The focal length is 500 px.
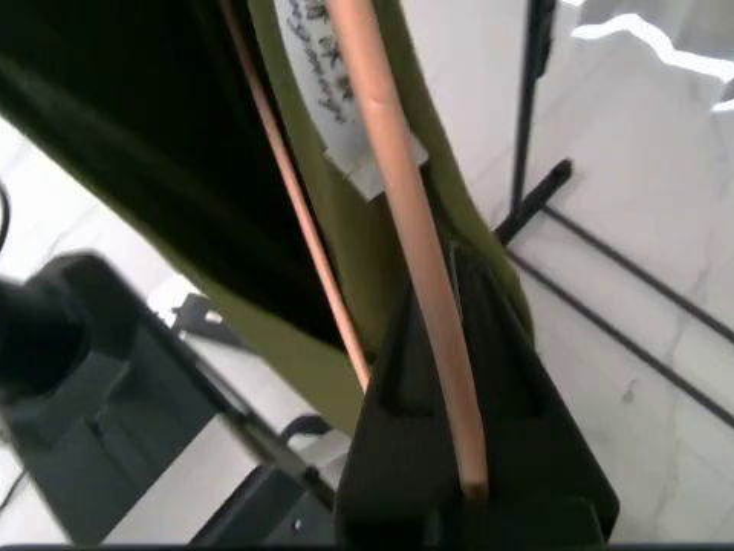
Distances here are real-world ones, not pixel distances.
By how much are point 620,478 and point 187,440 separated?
0.842 m

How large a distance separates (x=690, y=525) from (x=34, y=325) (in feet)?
3.371

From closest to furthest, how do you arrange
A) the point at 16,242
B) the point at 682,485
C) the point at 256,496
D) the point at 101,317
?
the point at 256,496, the point at 101,317, the point at 682,485, the point at 16,242

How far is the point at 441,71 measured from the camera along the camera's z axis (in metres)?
1.348

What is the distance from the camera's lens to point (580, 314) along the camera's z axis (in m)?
1.021

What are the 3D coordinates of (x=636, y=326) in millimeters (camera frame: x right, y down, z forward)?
(557, 106, 988)

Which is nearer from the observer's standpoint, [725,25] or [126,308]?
[126,308]

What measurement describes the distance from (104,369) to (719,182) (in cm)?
123.9

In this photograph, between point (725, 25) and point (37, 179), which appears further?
point (37, 179)

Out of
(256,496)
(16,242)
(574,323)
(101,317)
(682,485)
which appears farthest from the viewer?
(16,242)

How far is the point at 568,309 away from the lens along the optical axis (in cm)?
103.1

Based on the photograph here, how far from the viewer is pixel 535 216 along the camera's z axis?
1.132 meters

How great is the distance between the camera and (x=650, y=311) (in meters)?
0.995

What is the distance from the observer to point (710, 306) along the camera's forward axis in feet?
3.201

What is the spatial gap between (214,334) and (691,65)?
1333mm

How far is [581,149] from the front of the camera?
1179mm

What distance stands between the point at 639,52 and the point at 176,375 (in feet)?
4.515

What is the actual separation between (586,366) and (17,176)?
5.188 ft

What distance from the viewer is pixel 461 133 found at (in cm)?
126.5

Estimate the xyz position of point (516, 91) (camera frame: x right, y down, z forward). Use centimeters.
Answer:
(39.1, -48.3, 127.8)

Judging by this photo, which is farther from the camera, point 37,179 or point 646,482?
point 37,179

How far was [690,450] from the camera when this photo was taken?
883 mm

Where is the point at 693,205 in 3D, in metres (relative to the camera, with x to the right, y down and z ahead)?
(0.733, -0.157, 1.064)
